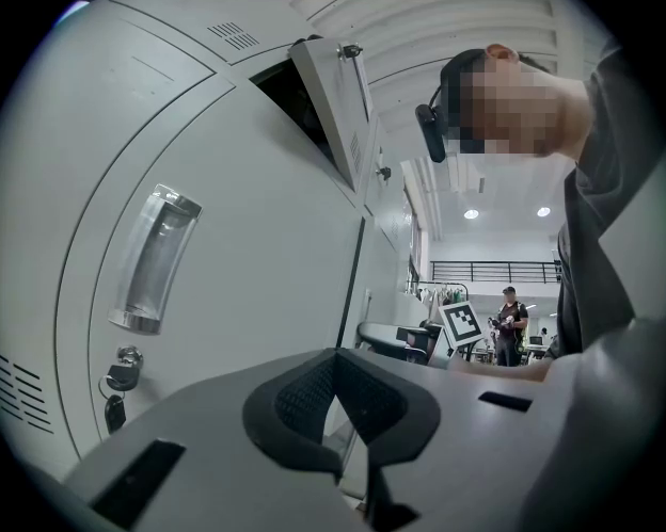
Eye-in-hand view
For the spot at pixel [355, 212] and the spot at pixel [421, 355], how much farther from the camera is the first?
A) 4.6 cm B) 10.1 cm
B
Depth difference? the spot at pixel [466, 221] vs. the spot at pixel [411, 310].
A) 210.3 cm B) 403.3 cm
B
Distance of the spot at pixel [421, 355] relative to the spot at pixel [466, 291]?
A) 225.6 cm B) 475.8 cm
A
